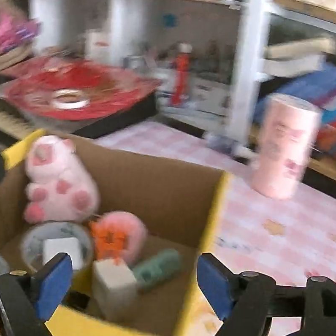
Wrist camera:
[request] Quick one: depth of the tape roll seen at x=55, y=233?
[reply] 340 millimeters or so.
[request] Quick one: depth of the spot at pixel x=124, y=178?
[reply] 378 millimeters or so.
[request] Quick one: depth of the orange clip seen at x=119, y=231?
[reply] 305 millimeters or so.
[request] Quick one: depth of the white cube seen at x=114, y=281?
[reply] 270 millimeters or so.
